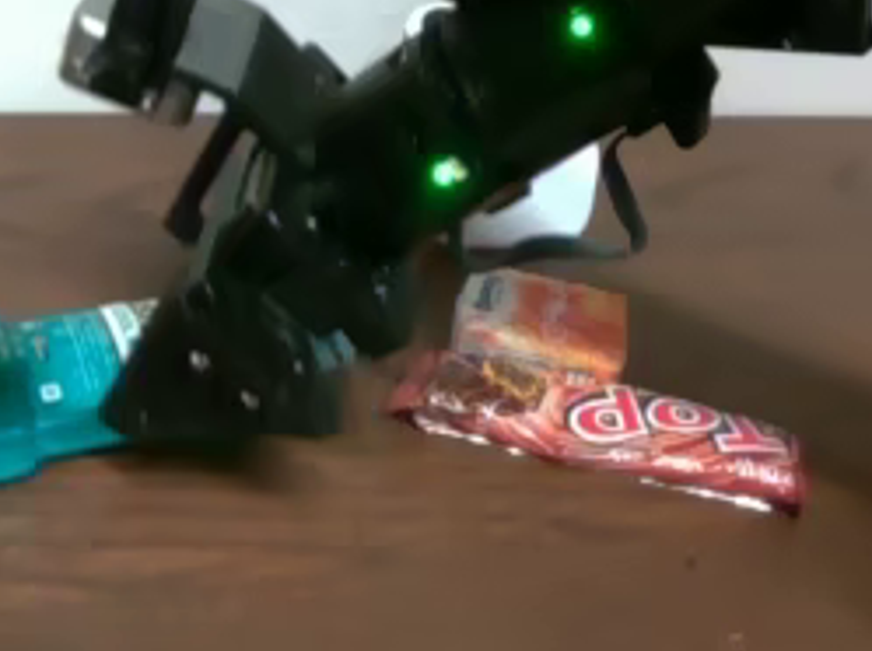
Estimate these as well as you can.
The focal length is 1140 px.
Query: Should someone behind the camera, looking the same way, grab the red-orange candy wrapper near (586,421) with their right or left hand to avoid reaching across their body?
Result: right
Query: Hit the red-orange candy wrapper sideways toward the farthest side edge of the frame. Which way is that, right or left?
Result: left
